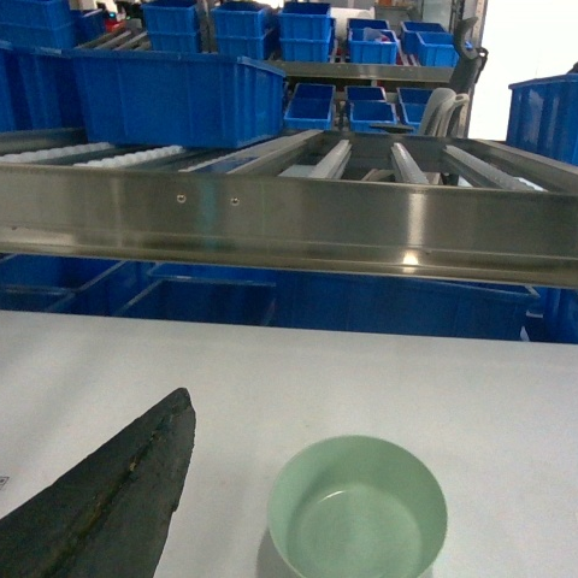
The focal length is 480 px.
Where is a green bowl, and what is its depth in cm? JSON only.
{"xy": [359, 509], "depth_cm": 37.1}
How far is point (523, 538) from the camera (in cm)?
35.4
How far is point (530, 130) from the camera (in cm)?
114.4
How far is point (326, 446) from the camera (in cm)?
36.6
